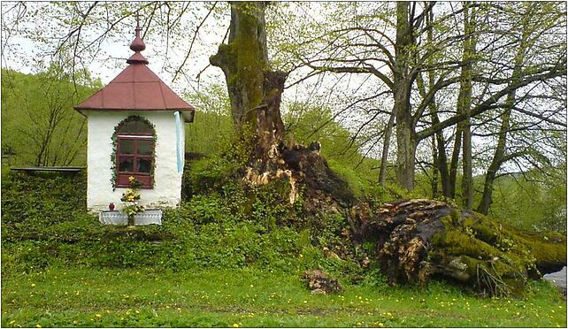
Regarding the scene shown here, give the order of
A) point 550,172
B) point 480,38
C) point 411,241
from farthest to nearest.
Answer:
point 550,172 > point 480,38 > point 411,241

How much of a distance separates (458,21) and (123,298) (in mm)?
11194

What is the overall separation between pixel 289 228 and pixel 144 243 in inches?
126

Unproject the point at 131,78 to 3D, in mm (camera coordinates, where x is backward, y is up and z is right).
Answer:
(-11062, 1943, -3438)

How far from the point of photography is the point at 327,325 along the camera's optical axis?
6.29 metres

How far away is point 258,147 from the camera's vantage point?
12.2 metres

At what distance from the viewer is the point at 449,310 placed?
776cm

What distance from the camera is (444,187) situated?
20438mm

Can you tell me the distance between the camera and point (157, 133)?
1071 cm

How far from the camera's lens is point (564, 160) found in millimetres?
15469

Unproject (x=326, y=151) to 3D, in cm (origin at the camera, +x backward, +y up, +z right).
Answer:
(-1948, 51, 170)

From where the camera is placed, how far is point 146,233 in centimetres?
1001

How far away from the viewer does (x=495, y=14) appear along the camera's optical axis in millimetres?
12406

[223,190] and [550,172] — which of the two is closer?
[223,190]

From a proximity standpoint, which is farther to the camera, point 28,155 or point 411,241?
point 28,155

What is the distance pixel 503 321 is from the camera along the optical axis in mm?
7004

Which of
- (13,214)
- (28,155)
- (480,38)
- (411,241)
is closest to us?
(411,241)

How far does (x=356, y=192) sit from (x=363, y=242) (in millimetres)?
1568

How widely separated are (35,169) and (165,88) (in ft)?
14.8

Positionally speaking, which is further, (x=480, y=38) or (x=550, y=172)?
(x=550, y=172)

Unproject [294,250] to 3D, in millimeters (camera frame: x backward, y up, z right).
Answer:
(-10570, -1857, 219)

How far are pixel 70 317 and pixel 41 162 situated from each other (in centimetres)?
2141

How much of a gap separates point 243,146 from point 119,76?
130 inches
